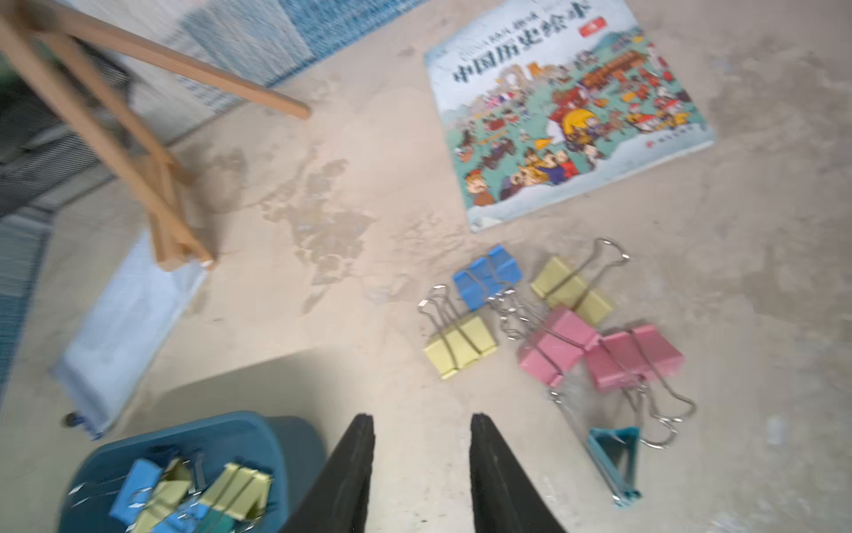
**From the camera's view, is my hand to the right of the blue binder clip @ (492, 272)? (Y/N)**
N

**Is the yellow binder clip @ (463, 341) left or right of the fingertips from this viewpoint?**
right

**Moving left or right — which one takes the gripper toward the book?**
right

**So if the arm pushes the gripper 10 inches forward, do the fingertips end up past the yellow binder clip @ (463, 341) or not? (Y/N)**
Y

**Compared to the yellow binder clip @ (463, 341), which way vertically is the book in the image, down or up?**
up

